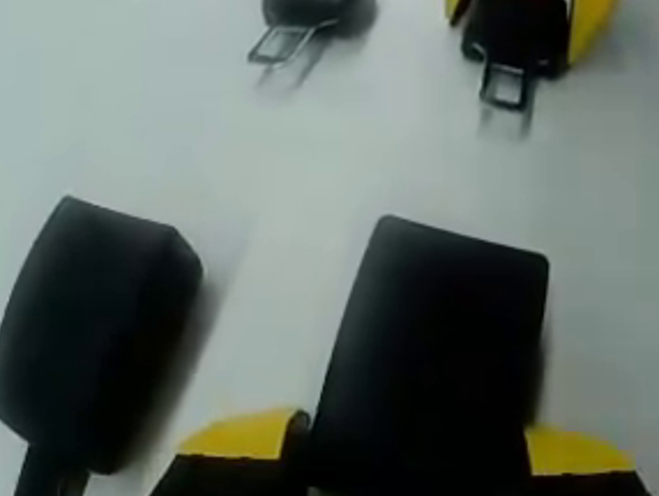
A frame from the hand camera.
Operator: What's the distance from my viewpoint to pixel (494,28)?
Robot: That's 0.201 meters.
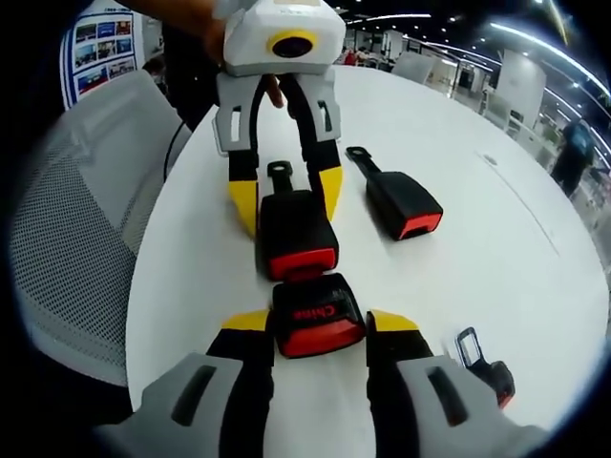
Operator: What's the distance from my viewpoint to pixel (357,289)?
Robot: That's 0.137 meters.
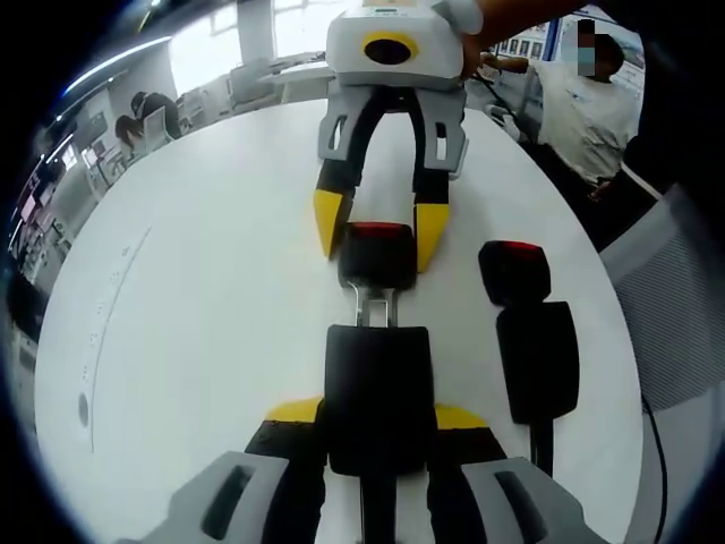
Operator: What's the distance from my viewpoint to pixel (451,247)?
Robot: That's 0.182 meters.
